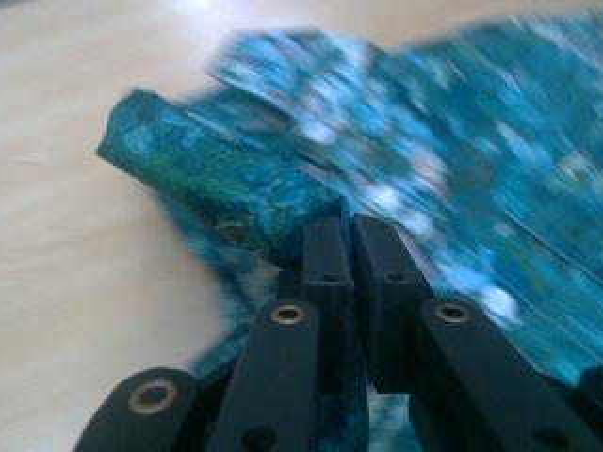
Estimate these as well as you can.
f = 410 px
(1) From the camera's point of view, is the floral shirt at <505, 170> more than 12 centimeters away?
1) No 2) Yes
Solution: 2
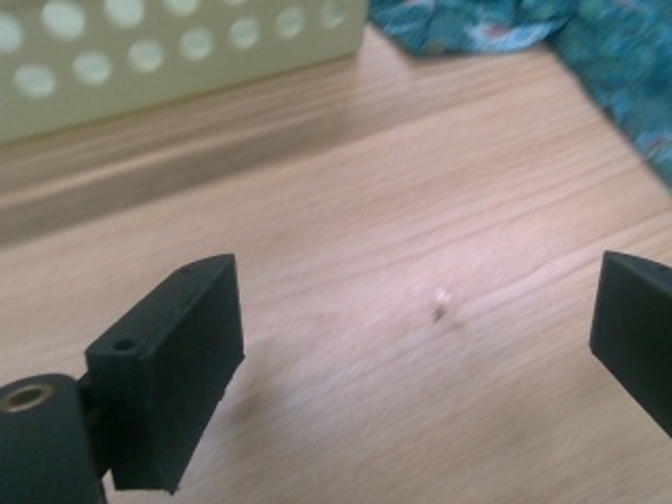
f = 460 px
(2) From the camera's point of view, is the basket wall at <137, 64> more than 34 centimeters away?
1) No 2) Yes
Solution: 1
